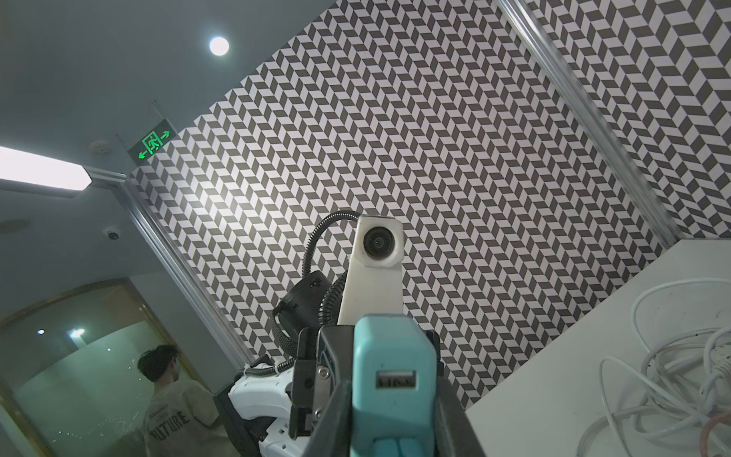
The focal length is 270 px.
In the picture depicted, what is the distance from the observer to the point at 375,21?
654 millimetres

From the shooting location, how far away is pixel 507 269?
643 mm

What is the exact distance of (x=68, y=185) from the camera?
0.535m

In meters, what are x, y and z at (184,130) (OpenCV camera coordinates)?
(-0.431, -0.219, 0.693)

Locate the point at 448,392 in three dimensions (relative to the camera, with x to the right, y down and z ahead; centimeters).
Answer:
(2.5, 4.6, 7.7)

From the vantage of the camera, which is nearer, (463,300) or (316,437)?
(316,437)

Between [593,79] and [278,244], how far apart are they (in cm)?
80.6

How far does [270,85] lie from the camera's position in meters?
0.672

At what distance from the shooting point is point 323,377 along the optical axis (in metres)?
0.159

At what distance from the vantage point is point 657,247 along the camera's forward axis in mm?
607

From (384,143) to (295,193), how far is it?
244mm

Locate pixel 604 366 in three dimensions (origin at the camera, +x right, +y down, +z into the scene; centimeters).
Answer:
(41.2, 22.2, 42.1)

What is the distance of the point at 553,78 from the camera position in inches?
24.38

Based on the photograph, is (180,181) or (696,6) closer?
(696,6)

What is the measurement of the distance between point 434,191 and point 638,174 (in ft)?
1.587

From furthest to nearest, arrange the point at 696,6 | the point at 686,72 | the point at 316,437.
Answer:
the point at 686,72
the point at 696,6
the point at 316,437

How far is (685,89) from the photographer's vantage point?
1.429 ft

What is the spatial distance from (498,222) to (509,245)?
0.061m

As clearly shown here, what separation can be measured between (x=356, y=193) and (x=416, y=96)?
26.0cm

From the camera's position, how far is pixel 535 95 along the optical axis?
0.629m

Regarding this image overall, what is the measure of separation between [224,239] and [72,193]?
0.259m

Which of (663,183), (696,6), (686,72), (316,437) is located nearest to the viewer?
(316,437)

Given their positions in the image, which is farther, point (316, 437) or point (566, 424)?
point (566, 424)
